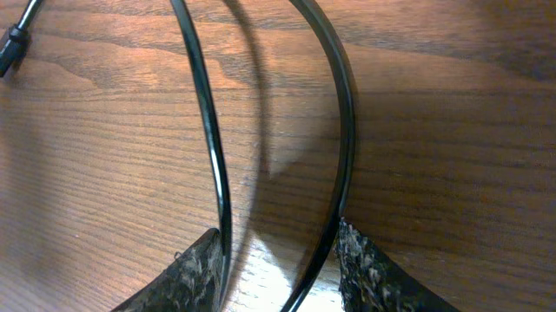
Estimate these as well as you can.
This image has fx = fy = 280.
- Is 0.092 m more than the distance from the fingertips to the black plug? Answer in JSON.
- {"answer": false}
